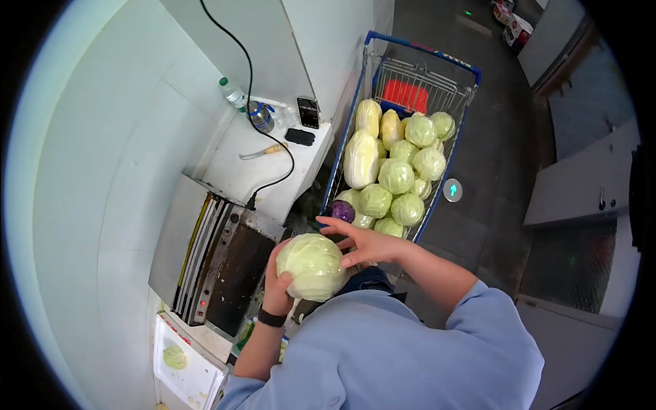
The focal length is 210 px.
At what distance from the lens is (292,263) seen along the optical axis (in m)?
0.339

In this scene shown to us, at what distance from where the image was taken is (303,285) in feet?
1.090

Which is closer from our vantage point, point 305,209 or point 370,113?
point 370,113

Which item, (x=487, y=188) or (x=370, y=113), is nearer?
(x=370, y=113)

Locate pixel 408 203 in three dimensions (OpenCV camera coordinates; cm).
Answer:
(27.6, 1.2, 66.9)

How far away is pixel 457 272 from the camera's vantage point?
0.319m

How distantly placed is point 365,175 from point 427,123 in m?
0.304

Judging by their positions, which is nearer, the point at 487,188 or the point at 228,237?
the point at 228,237

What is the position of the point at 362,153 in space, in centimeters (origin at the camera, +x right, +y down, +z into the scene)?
(13.1, -16.7, 75.4)

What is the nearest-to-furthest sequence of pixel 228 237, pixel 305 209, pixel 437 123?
pixel 228 237 < pixel 437 123 < pixel 305 209

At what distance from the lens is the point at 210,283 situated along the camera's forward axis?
1.937 feet

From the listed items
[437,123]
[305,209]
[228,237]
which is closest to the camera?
[228,237]

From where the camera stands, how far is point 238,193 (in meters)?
0.741

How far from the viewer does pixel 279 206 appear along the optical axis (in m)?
0.717

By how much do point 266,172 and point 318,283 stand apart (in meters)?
0.516

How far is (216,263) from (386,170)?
64.4 cm

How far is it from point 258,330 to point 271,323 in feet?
0.114

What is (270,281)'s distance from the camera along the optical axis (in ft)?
1.219

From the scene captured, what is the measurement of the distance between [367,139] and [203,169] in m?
0.683

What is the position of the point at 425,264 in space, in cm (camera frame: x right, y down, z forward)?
(17.7, 11.7, 33.4)

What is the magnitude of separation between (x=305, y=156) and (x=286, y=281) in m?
0.496

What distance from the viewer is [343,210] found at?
71.7 centimetres

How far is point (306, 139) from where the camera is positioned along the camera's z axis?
0.740 meters
